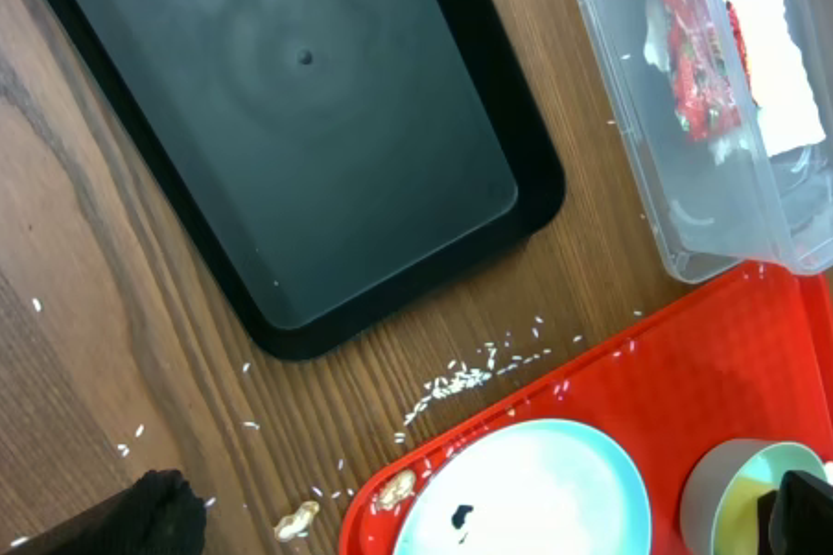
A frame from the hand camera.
Would turning the camera to the right make the light blue plate located at <546, 476> drift toward the edge of the frame? -> no
Relative to the red tray located at <721, 371>, is steering to the right a move toward or away from it? -> toward
